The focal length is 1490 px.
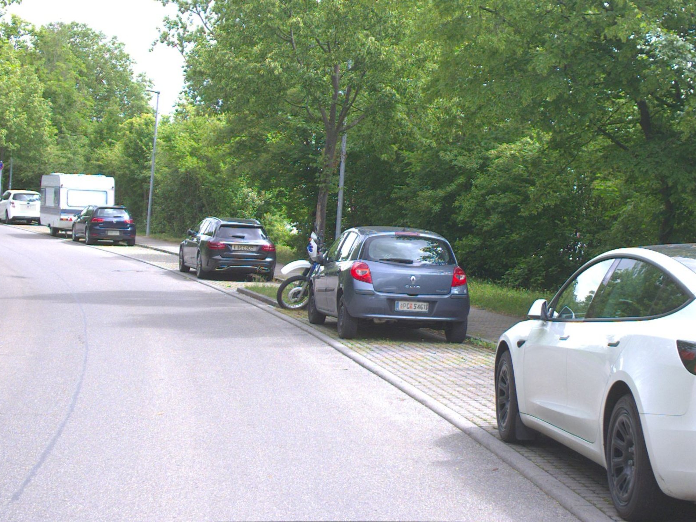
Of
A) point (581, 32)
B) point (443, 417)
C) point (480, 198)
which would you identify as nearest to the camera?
point (443, 417)

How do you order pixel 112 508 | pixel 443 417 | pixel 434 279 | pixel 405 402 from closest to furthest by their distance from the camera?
pixel 112 508 < pixel 443 417 < pixel 405 402 < pixel 434 279

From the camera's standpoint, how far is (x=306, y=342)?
18.9 meters

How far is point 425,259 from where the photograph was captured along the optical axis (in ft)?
63.0

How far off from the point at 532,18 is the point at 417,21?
246 inches

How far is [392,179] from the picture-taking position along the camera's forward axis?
129 ft

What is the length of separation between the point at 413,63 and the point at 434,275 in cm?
870

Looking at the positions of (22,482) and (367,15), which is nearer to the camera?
(22,482)

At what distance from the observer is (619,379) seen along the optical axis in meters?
8.04

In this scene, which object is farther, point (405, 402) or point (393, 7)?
point (393, 7)

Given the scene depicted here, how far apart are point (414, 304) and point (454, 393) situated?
5.39 metres

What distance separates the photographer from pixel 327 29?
88.8 feet

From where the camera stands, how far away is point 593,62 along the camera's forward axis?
65.6 feet

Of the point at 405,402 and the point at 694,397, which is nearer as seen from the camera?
the point at 694,397

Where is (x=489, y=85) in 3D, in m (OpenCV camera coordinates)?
(2.26, -2.79, 23.92)

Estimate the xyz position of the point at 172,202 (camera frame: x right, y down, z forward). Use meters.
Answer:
(-7.37, -2.44, 62.65)

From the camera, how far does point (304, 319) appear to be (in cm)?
2248

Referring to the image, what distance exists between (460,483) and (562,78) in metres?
11.9

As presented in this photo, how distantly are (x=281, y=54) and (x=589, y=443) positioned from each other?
61.4 feet

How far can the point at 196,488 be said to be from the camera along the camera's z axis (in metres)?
8.88

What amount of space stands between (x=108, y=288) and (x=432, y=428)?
19.4m

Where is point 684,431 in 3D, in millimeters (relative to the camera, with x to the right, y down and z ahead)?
(1625, 816, 7218)

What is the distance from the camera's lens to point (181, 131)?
178 ft
